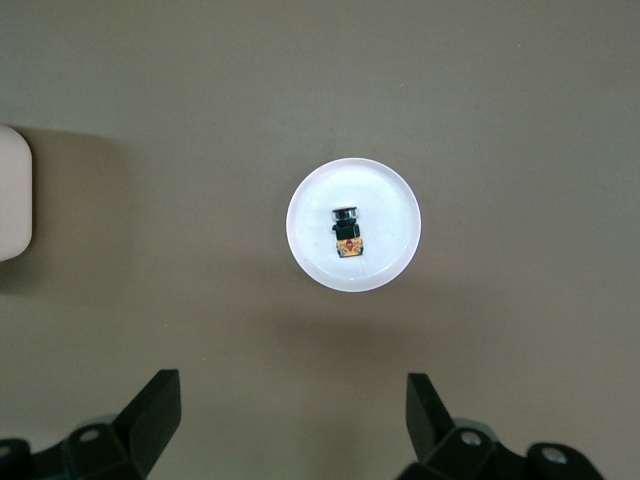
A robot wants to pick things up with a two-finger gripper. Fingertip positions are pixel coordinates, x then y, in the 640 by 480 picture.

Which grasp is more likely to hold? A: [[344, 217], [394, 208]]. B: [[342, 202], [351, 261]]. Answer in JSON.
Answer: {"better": "B", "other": "finger_hits_object"}

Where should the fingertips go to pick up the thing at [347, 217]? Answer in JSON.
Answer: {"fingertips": [[327, 236], [368, 228]]}

